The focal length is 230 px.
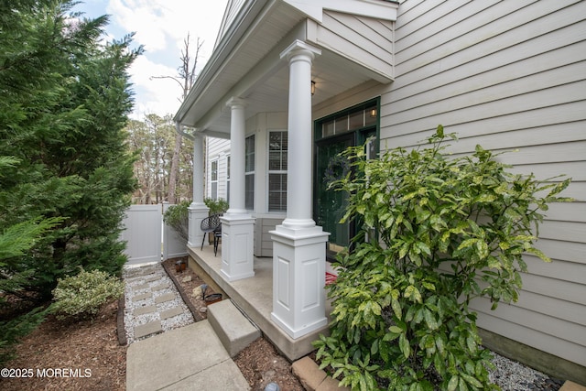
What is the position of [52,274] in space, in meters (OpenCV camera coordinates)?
(-3.11, 1.02, 3.02)

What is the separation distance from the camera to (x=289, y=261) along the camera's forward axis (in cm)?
217

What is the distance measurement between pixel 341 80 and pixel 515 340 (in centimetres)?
329

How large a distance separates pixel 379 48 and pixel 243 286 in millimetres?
3439

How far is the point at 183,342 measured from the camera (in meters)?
2.44

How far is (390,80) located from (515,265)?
235 centimetres

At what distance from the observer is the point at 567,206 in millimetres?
1810

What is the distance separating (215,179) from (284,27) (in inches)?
287

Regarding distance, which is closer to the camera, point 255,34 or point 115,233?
point 255,34

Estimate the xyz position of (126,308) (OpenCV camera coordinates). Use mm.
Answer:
(-2349, 1592, 3305)

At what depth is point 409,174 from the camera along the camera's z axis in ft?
6.14

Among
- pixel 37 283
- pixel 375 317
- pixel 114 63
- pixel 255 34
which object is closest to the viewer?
pixel 375 317

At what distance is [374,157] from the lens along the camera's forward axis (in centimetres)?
327

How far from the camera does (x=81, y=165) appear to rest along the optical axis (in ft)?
11.5

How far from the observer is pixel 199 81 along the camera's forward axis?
3762mm

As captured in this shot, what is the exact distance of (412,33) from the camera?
2779 millimetres

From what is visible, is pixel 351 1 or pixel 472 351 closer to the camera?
pixel 472 351

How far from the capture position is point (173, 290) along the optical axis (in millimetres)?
3941

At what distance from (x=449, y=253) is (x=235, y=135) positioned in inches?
121

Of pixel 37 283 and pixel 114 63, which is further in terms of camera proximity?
pixel 114 63

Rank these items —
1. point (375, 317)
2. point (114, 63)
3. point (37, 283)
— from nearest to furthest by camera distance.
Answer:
point (375, 317) < point (37, 283) < point (114, 63)

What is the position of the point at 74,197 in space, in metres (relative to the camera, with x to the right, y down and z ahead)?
(-2.38, 0.02, 2.55)

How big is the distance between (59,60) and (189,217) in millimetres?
3805
